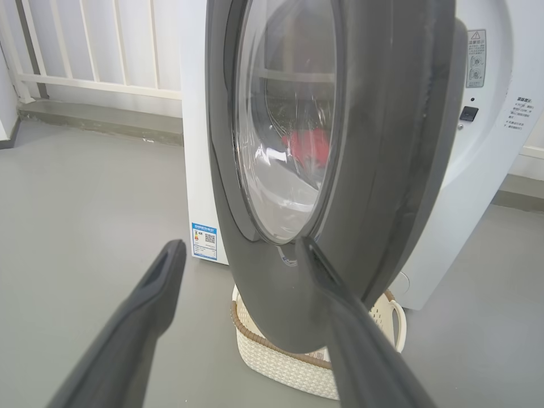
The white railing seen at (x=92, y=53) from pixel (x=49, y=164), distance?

Roughly 63.3 cm in a straight line.

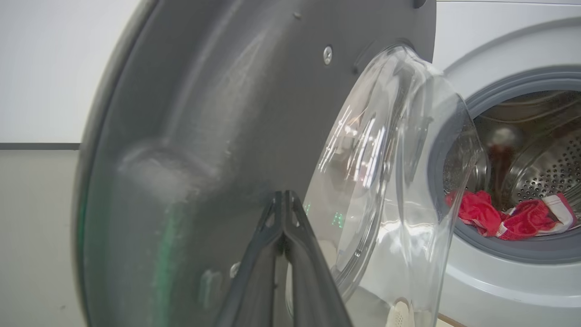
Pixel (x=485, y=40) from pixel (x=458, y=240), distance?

Roughly 37.5 cm in a straight line.

